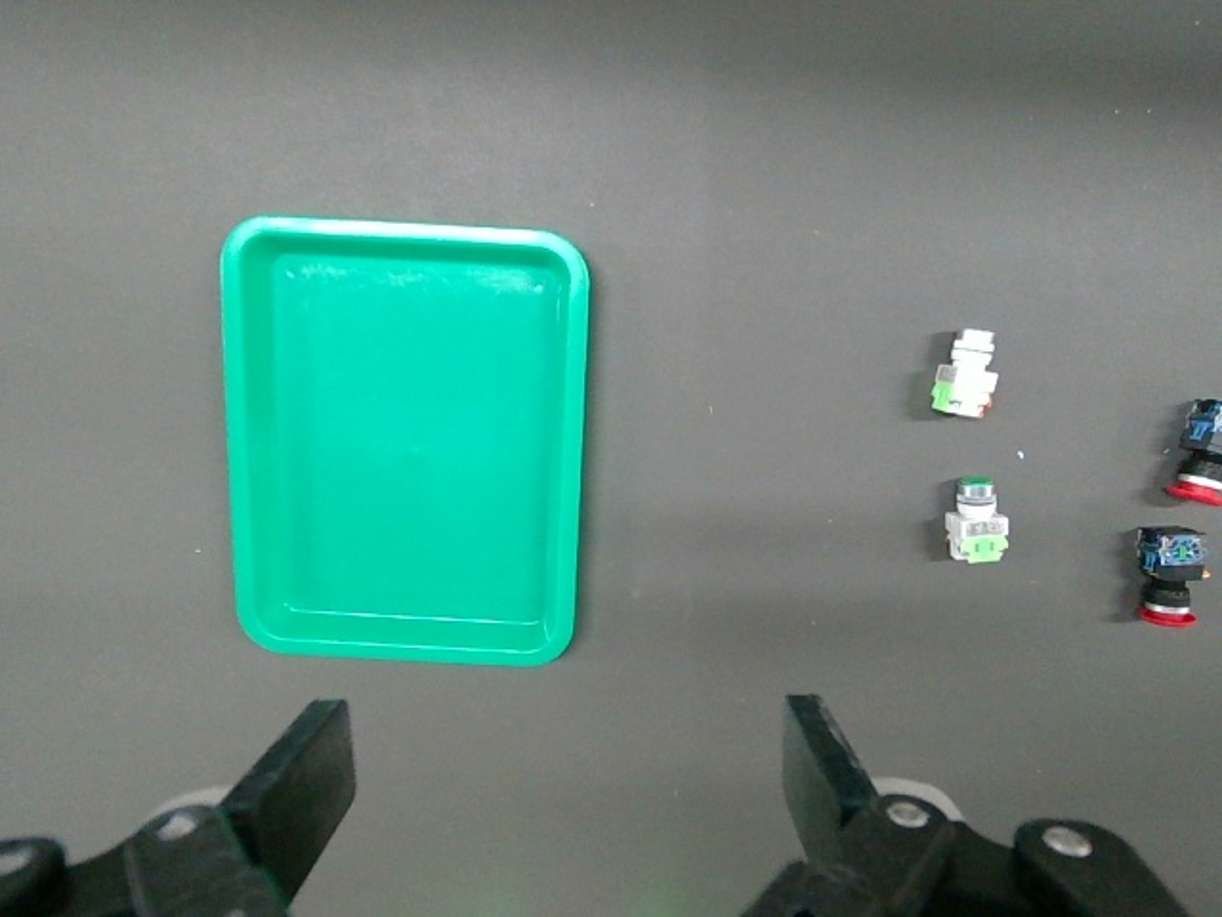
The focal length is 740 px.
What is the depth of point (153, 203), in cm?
54.5
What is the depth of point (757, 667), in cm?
61.7
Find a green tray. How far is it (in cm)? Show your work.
Position in the image: (405, 362)
Edges: (389, 657), (407, 224)
Span in pixels = √((407 - 389)² + (657 - 224)²) = 433 px
Real span ≈ 33.2 cm
Depth = focal length · real span / span in pixels = 740 · 33.2 / 433 = 56.7 cm
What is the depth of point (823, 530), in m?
0.595
